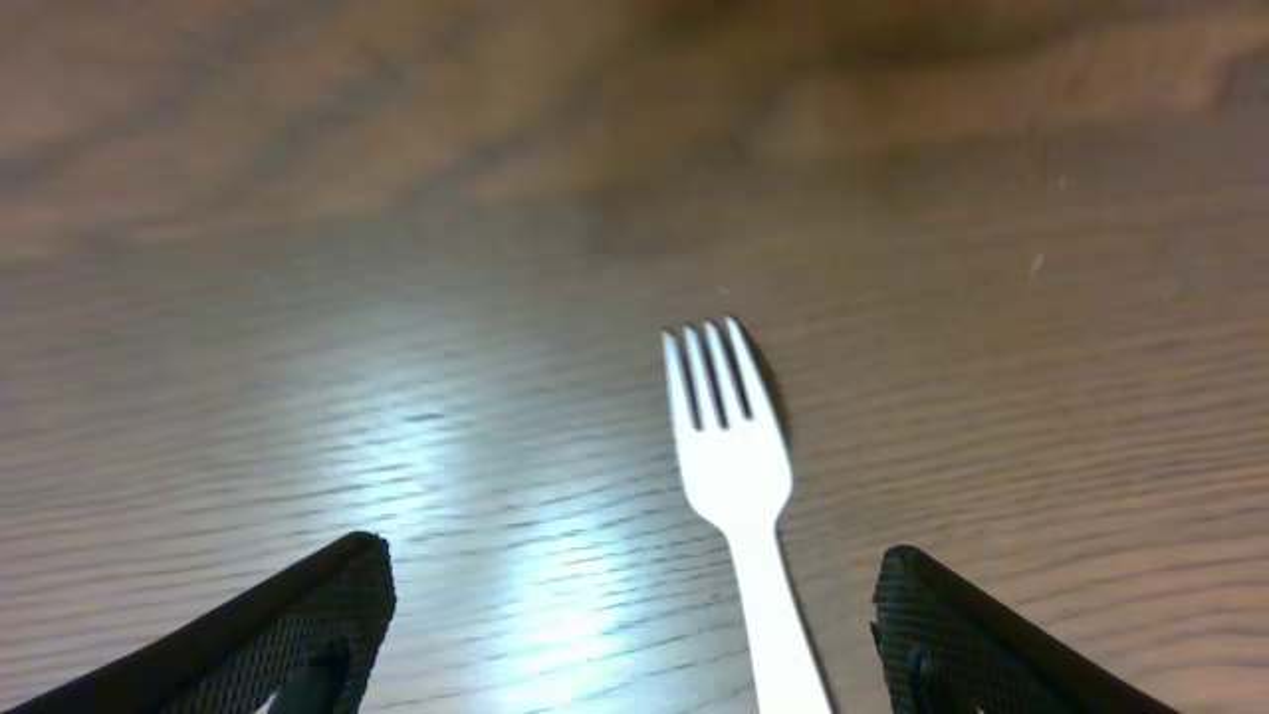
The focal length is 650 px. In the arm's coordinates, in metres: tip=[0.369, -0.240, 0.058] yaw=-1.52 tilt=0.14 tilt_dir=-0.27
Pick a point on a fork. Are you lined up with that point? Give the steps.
Fork: pixel (728, 443)
Going straight down, the gripper lands at: (617, 412)
Gap right in the picture ~ 0.027 m
Gap up in the picture ~ -0.005 m
Picture right, in the arm's axes = (cos(yaw), sin(yaw)) = (cos(-1.52), sin(-1.52)) = (0.051, -0.999)
Picture up, in the arm's axes = (-sin(yaw), cos(yaw)) = (0.999, 0.051)
Move = gap right * picture right + gap up * picture up = 0.027 * (0.051, -0.999) + (-0.005) * (0.999, 0.051) = (-0.004, -0.027) m
New position = tip + move = (0.369, -0.240) + (-0.004, -0.027) = (0.365, -0.267) m
Distance to move = sqrt((-0.004)**2 + (-0.027)**2) = 0.027 m
Lined up (within 0.02 m)? 0.027 >= 0.02, so no
